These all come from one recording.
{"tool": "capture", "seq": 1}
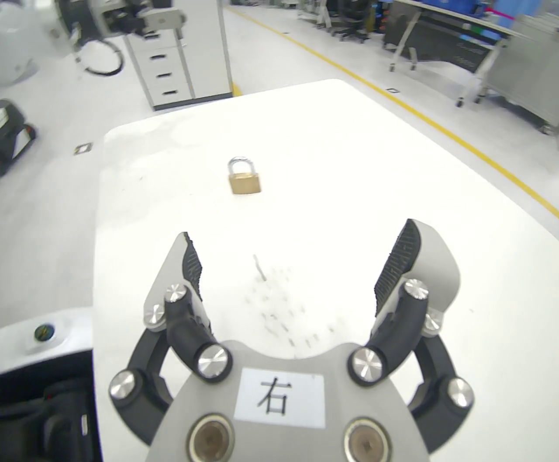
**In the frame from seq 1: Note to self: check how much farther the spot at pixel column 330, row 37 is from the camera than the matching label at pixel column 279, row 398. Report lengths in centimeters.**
Approx. 340.9 cm

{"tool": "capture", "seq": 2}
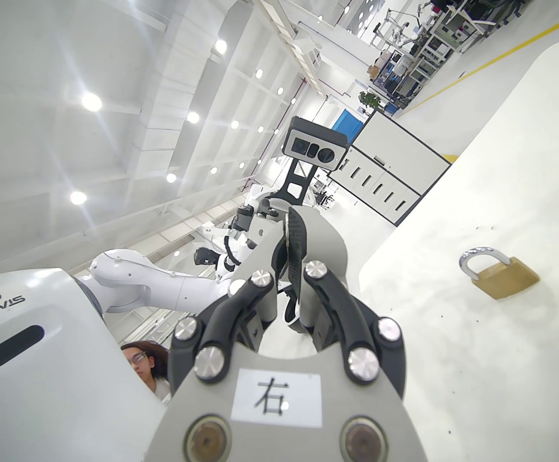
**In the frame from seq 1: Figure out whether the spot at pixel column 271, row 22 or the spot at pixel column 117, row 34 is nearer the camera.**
The spot at pixel column 117, row 34

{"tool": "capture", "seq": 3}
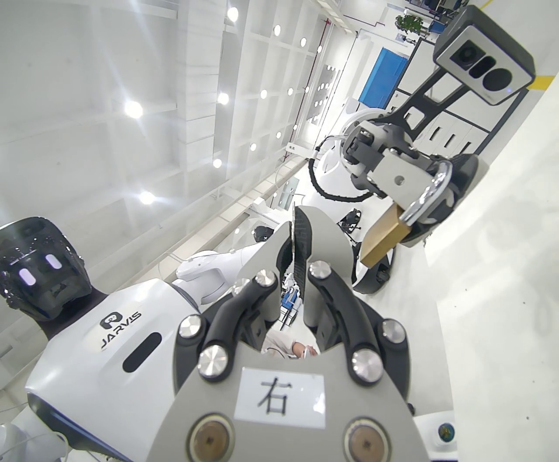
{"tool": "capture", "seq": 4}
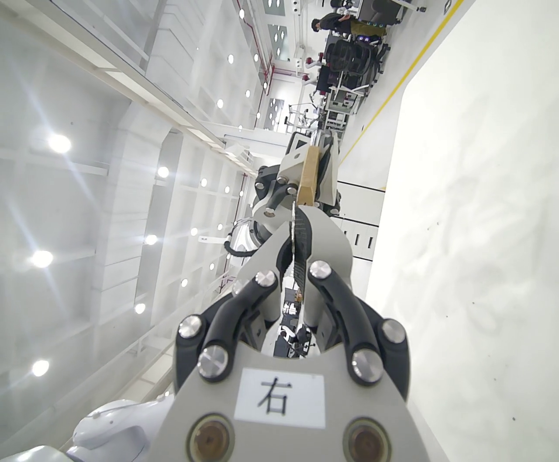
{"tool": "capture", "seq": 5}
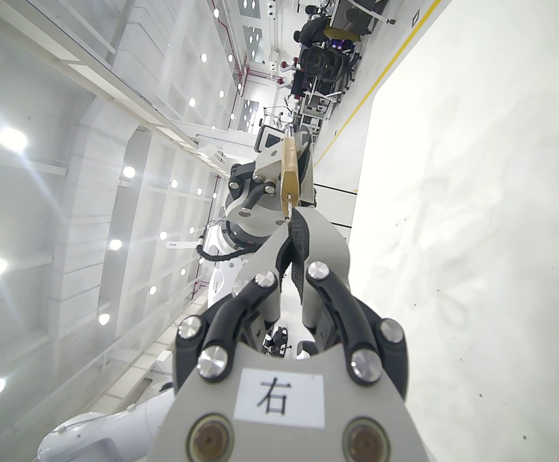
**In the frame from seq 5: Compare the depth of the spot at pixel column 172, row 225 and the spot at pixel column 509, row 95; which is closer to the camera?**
The spot at pixel column 509, row 95

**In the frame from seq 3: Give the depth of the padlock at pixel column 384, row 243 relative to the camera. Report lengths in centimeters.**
Approx. 11.8 cm

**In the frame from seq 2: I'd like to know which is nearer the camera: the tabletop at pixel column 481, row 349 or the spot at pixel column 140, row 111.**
The tabletop at pixel column 481, row 349

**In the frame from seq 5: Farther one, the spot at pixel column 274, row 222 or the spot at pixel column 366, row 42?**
The spot at pixel column 366, row 42

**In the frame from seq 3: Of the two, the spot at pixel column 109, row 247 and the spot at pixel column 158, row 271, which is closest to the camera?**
The spot at pixel column 109, row 247

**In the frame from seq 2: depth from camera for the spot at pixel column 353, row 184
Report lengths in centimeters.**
Approx. 186.9 cm

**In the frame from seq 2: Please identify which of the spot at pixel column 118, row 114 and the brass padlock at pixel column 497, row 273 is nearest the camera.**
The brass padlock at pixel column 497, row 273

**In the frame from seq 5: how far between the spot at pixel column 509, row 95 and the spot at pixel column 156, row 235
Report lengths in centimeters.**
Approx. 541.7 cm

